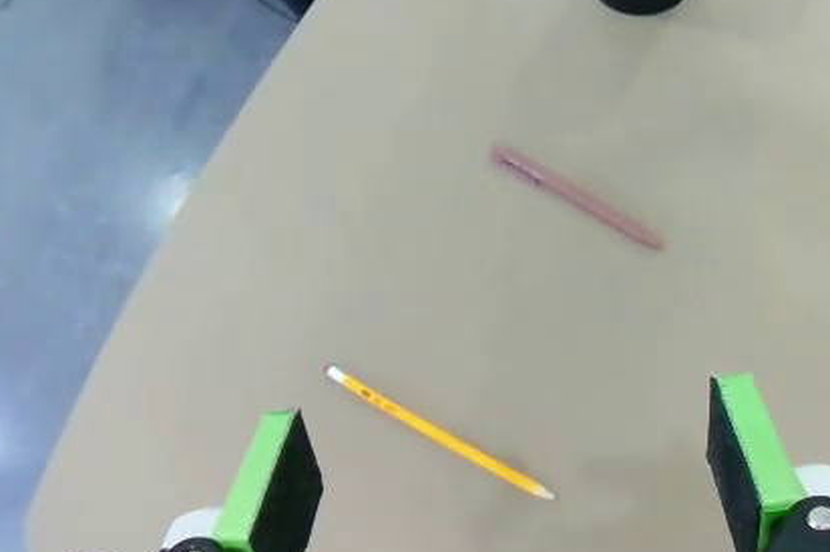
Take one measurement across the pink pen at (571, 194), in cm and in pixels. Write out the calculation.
Real size ≈ 14.0 cm
Edge pixels: (492, 149), (661, 245)
Size in pixels = √((661 - 492)² + (245 - 149)²) = 194 px
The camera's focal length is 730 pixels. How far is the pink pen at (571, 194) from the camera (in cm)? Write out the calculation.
Distance = focal length · real size / size in pixels = 730 · 14.0 / 194 = 52.7 cm
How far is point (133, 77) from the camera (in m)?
2.021
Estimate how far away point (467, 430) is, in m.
0.462
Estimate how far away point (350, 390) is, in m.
0.490
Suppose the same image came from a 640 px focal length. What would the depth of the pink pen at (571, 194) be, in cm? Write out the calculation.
Distance = focal length · real size / size in pixels = 640 · 14.0 / 194 = 46.2 cm
